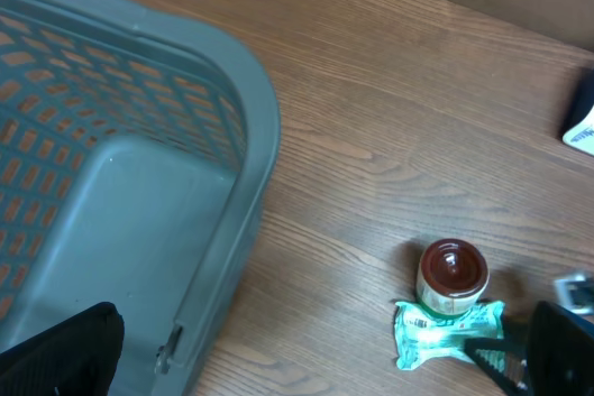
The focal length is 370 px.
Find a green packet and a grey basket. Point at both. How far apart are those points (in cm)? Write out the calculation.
Green packet: at (430, 335), depth ≈ 41.1 cm
Grey basket: at (116, 116), depth ≈ 39.5 cm
Gap across the image ≈ 42.5 cm
Depth gap = 41.1 - 39.5 = 1.6 cm
Distance = √(gap across the image² + depth gap²) = √(42.5² + 1.6²) = 42.5 cm
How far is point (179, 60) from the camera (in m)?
0.214
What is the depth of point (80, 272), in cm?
43.5
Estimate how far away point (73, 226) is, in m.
0.444
